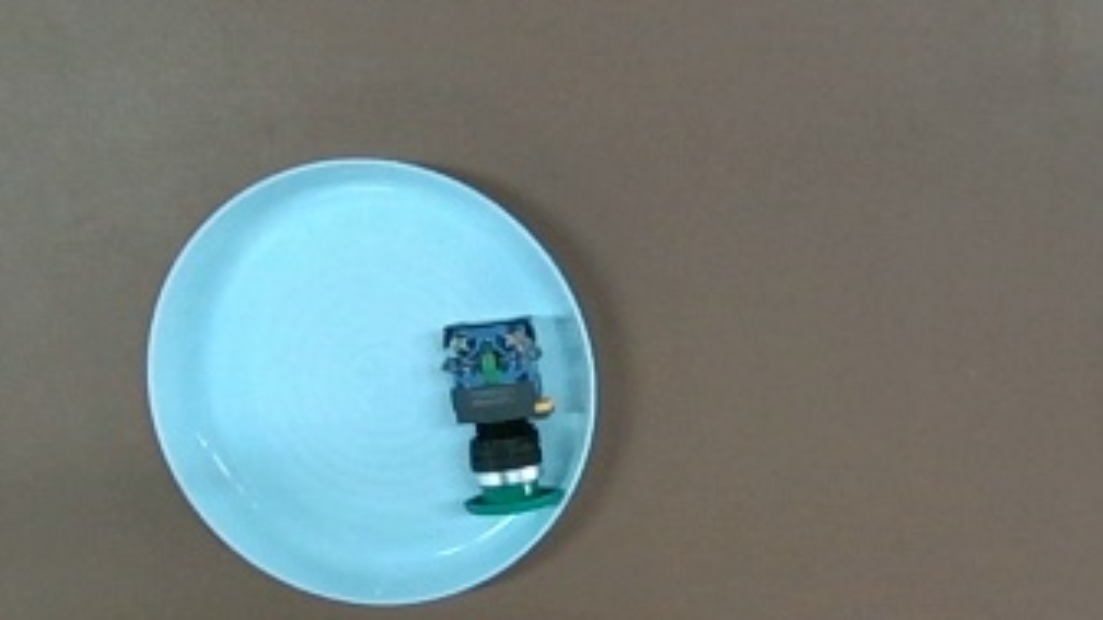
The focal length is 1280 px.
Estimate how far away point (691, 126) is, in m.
0.510
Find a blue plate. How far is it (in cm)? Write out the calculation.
Position in the image: (297, 388)
Endpoints: (372, 162), (372, 601)
Size in the image = 601 − 162 = 439 px
True size ≈ 18.3 cm
Distance from the camera = focal length × true size ÷ size in the image = 1280 × 18.3 ÷ 439 = 53.4 cm
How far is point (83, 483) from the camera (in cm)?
55.0
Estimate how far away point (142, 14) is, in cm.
50.7
